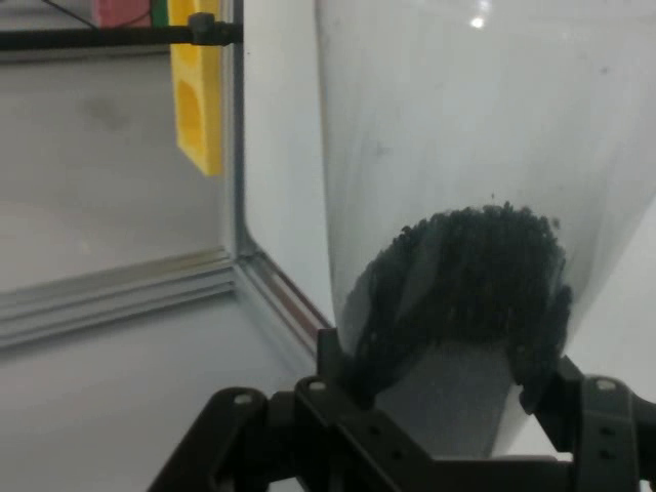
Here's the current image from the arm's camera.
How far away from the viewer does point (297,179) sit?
Depth: 0.685 m.
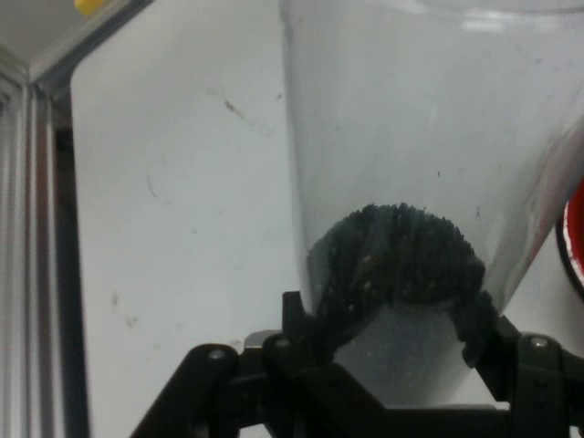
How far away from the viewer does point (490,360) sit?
Depth: 0.156 m.
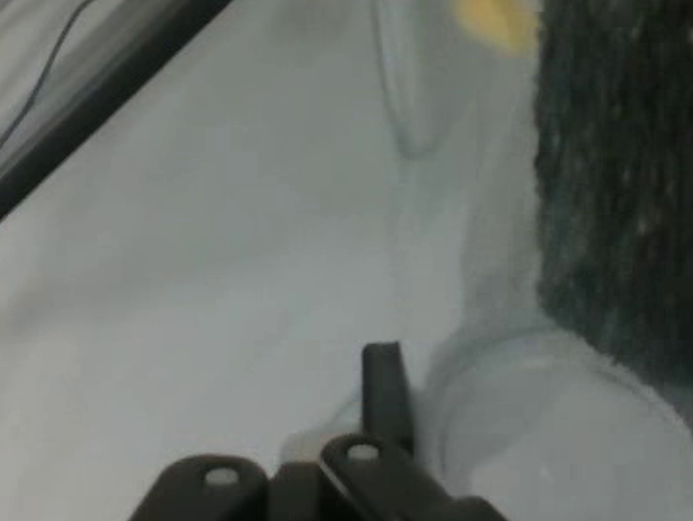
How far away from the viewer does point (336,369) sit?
Depth: 1.081 m.
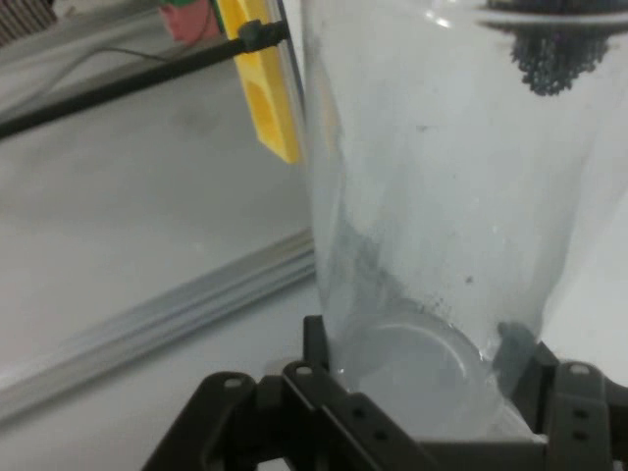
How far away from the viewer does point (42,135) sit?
Depth: 1.489 m.
